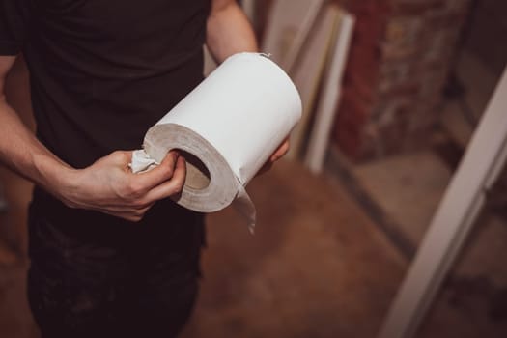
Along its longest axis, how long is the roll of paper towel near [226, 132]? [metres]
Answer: 0.20m
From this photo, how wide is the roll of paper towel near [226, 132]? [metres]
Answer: 0.12m
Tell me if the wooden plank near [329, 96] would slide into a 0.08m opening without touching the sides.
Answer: Yep
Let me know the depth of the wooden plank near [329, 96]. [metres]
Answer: 1.82m
